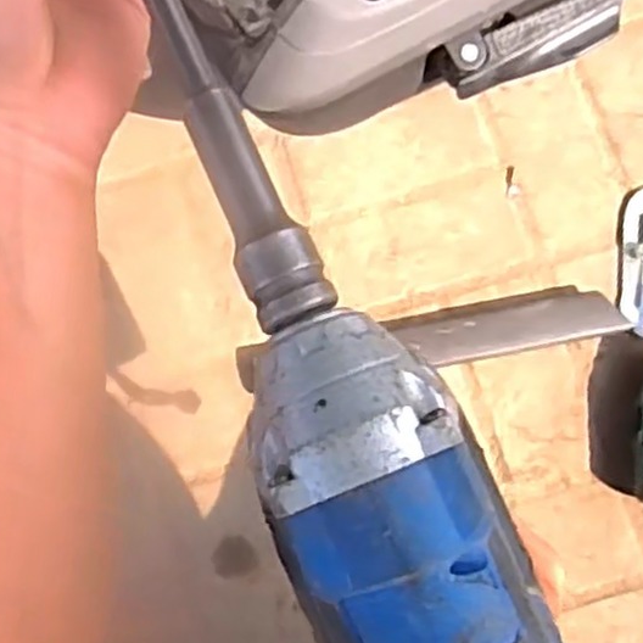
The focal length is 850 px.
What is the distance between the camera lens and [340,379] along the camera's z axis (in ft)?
0.720

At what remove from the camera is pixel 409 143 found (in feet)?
2.815

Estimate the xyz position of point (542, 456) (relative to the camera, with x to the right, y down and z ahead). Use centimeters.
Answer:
(19.8, 12.4, 76.6)

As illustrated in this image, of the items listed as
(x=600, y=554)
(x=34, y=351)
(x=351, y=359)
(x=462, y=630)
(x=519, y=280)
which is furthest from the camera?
(x=519, y=280)

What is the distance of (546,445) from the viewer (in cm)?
76.9

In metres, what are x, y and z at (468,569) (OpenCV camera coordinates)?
(0.037, 0.062, 0.208)

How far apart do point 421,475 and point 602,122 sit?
2.402 feet

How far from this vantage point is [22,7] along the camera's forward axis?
0.808 feet

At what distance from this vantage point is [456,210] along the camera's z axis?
32.69 inches

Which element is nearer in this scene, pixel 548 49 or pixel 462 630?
pixel 462 630

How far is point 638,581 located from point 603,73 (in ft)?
1.592

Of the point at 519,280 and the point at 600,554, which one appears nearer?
the point at 600,554

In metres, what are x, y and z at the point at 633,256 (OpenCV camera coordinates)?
(0.284, -0.054, 0.809)

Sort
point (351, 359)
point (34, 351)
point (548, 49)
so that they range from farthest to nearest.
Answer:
point (548, 49) → point (34, 351) → point (351, 359)

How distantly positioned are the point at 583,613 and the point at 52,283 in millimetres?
624

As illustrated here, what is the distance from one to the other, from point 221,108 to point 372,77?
0.376m

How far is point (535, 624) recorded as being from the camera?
21.1 centimetres

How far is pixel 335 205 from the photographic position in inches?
33.51

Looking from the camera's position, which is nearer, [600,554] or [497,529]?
[497,529]

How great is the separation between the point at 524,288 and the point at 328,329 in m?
0.615

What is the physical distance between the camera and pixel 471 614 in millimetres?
205

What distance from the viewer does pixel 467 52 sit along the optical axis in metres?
0.622

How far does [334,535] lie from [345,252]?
646mm
